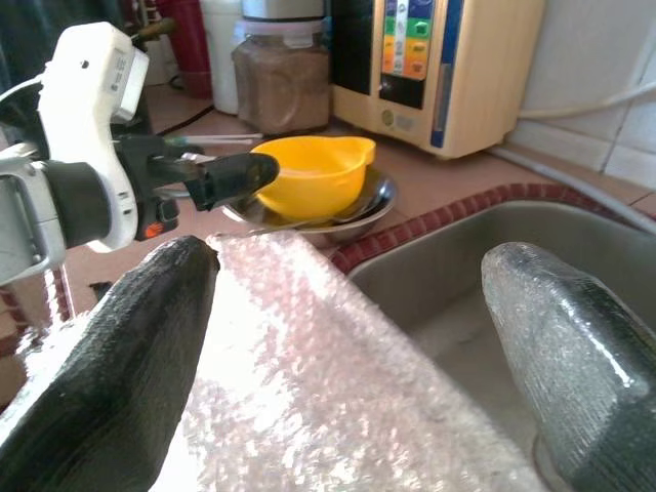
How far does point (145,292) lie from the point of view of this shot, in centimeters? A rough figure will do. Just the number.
7
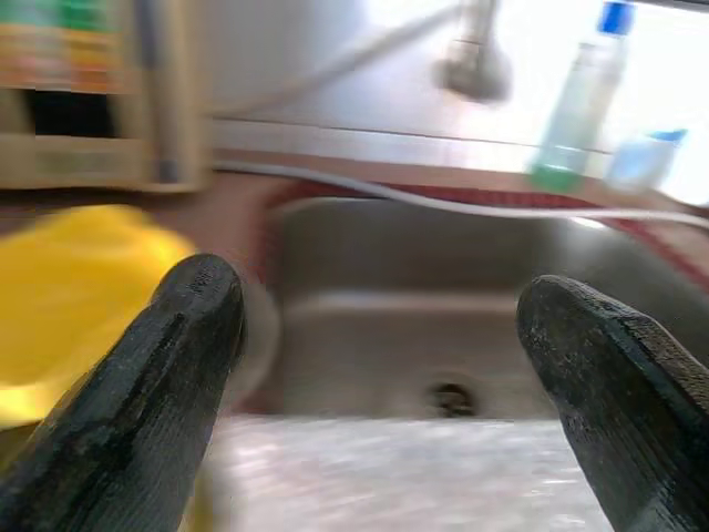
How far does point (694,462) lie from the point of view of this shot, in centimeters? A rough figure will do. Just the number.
6
